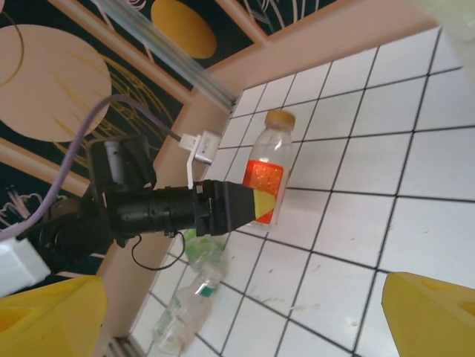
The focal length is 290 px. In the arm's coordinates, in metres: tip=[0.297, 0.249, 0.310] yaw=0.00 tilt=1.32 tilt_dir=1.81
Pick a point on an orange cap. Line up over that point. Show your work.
Orange cap: pixel (280, 117)
Where the gripper would land: below the picture
Error right in the picture ≈ -0.048 m
Error up in the picture ≈ 0.280 m
Picture right, in the arm's axes = (cos(yaw), sin(yaw)) = (cos(0.00), sin(0.00)) = (1.000, 0.000)
Picture up, in the arm's axes = (-sin(yaw), cos(yaw)) = (0.000, 1.000)
Move = error right · picture right + error up · picture up = -0.048 · (1.000, 0.000) + 0.280 · (0.000, 1.000) = (-0.048, 0.280) m
New position = tip + move = (0.297, 0.249) + (-0.048, 0.280) = (0.249, 0.529) m
Distance to move = √((-0.048)² + 0.280²) = 0.284 m
Lined up to begin with (within 0.02 m)? 0.284 ≥ 0.02, so no
